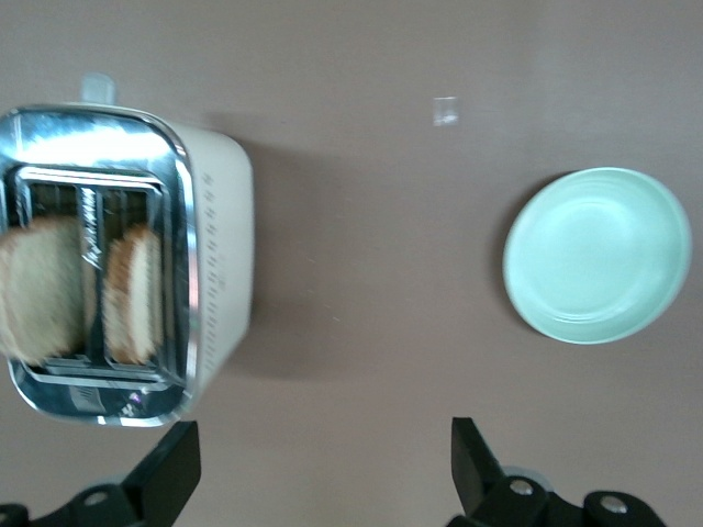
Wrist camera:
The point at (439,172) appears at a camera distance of 47.1 centimeters.
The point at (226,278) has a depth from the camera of 38.1 centimeters.
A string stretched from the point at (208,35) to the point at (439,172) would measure 28.6 centimeters.
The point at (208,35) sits 44.5 centimeters from the camera.
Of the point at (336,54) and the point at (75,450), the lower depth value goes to the point at (336,54).
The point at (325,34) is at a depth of 44.2 centimeters.
